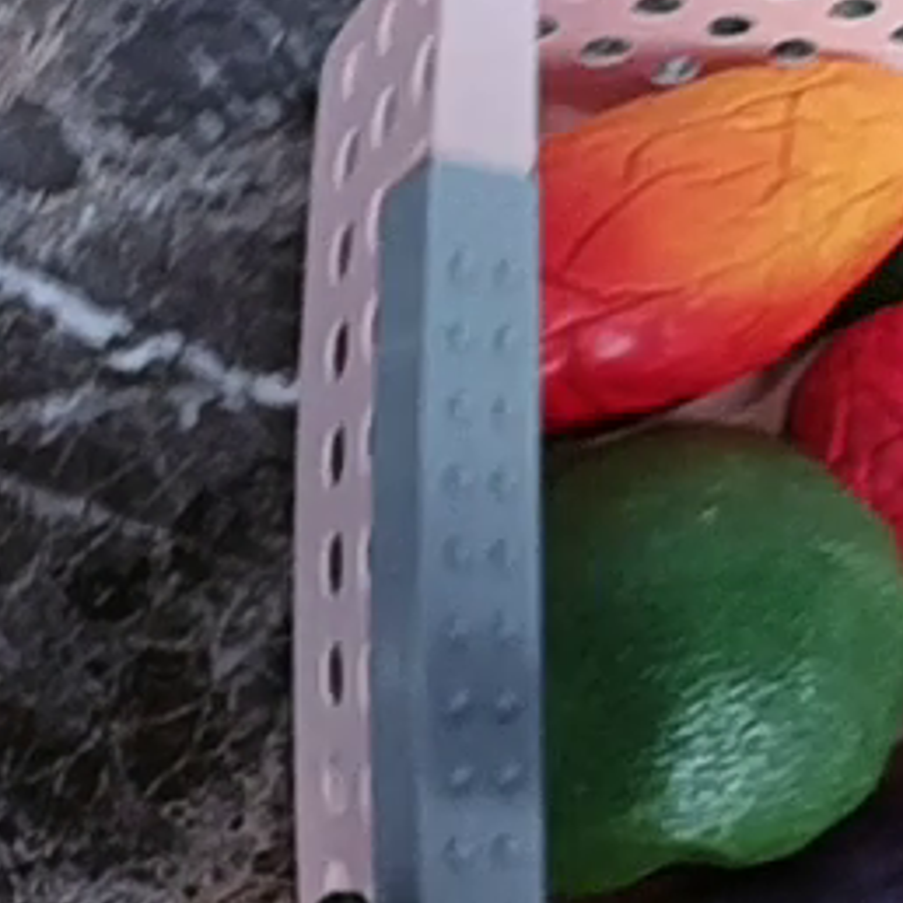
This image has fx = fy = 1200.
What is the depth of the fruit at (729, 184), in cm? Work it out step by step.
True size: about 4.4 cm
Edge pixels: (695, 80), (786, 353)
Size in pixels = sqrt((786 - 695)^2 + (353 - 80)^2) = 288 px
Distance = focal length * true size / size in pixels = 1200 * 4.4 / 288 = 18.3 cm
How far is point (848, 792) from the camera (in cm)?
15.1
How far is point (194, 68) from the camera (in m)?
0.189
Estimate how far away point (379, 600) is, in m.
0.105
